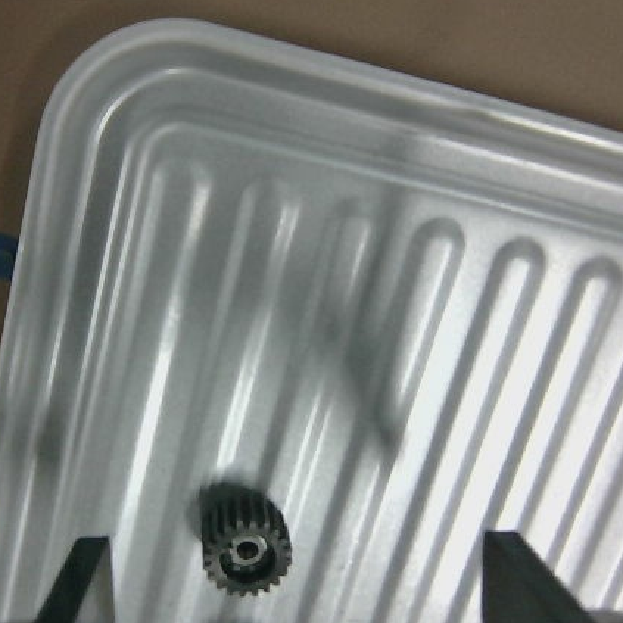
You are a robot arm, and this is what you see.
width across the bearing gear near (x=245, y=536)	20mm
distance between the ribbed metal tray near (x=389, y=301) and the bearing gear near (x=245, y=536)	66mm
